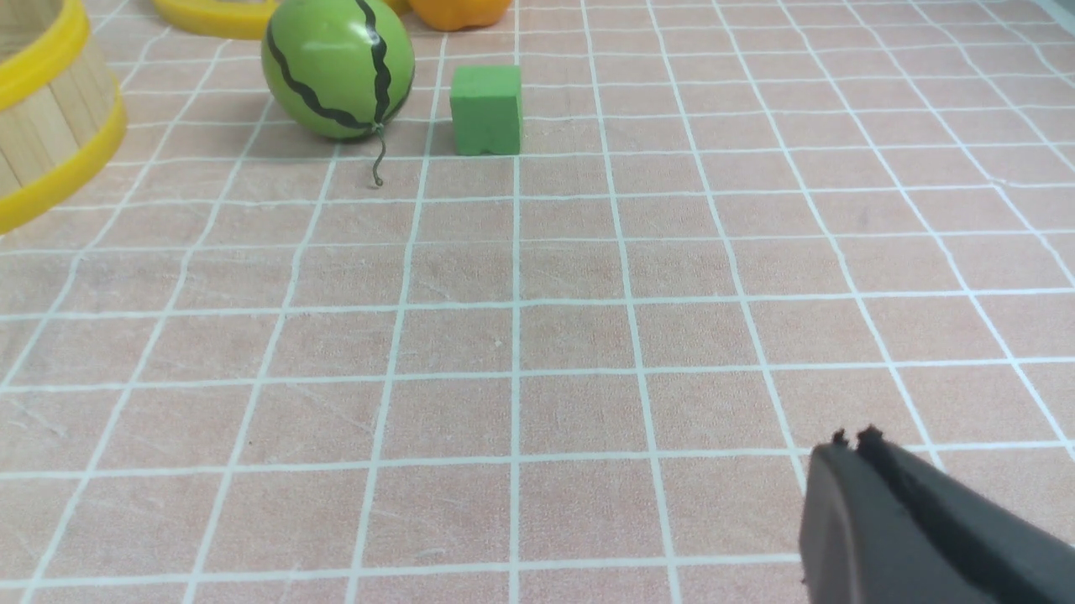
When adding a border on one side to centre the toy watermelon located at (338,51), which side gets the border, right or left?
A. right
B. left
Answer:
B. left
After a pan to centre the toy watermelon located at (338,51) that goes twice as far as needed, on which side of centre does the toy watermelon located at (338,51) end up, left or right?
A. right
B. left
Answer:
A. right
